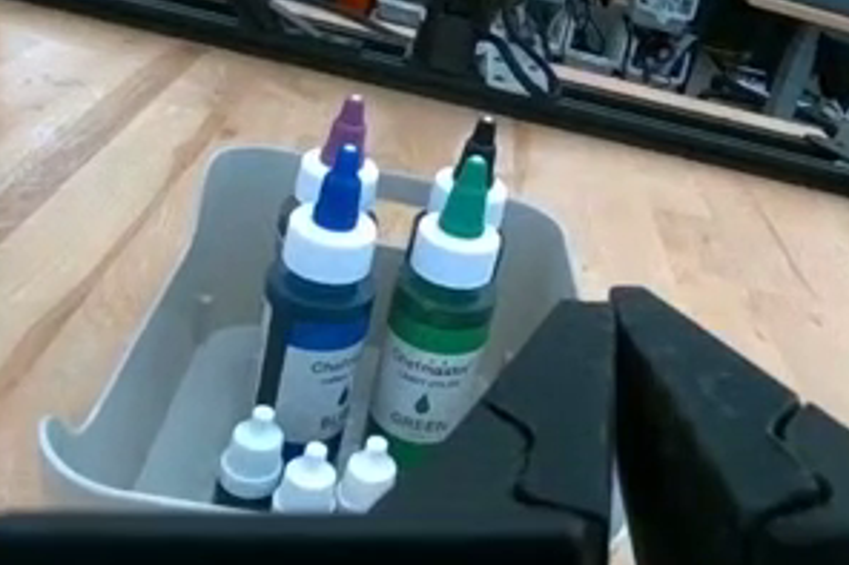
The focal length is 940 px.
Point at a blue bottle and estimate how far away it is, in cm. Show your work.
Pixel: (319, 282)
Opposite edges: (264, 298), (370, 306)
Size in pixels = √((370 - 264)² + (306 - 298)²) = 106 px
Physical size ≈ 3.2 cm
Depth = focal length · physical size / size in pixels = 940 · 3.2 / 106 = 28.4 cm
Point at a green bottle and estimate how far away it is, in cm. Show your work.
Pixel: (440, 314)
Opposite edges: (390, 302), (489, 321)
Size in pixels = √((489 - 390)² + (321 - 302)²) = 101 px
Physical size ≈ 3.2 cm
Depth = focal length · physical size / size in pixels = 940 · 3.2 / 101 = 29.8 cm
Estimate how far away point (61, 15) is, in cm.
67.9
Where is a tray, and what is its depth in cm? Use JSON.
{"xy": [133, 460], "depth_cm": 29.1}
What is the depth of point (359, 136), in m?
0.309
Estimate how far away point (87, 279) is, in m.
0.397
